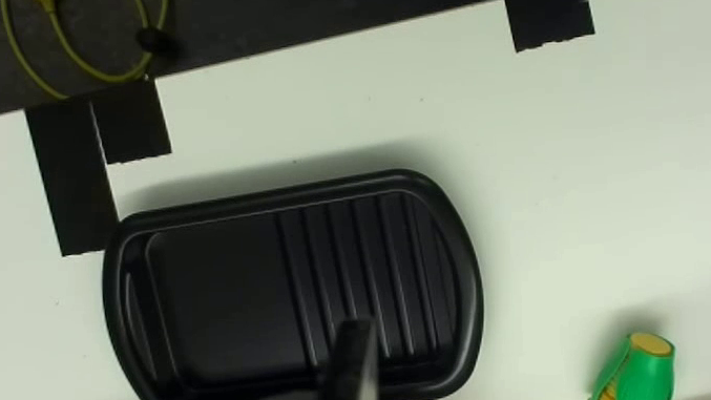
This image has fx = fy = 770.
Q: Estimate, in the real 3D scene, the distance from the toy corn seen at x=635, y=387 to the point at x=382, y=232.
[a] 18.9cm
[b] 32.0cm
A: [a]
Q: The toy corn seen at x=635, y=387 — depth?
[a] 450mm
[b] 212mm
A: [a]
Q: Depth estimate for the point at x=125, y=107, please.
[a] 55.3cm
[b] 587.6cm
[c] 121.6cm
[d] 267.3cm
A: [a]
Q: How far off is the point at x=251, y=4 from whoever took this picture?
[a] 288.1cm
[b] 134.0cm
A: [b]
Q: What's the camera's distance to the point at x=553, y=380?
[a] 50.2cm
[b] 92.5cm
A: [a]
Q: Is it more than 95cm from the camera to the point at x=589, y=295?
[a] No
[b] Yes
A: [a]
